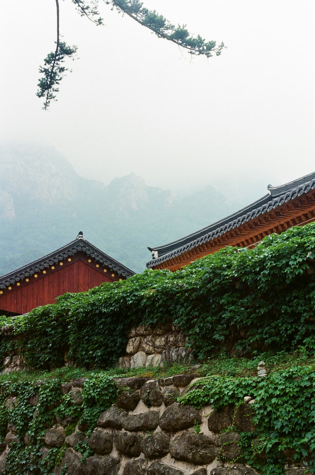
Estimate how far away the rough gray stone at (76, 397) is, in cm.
893.8
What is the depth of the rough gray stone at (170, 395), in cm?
706.2
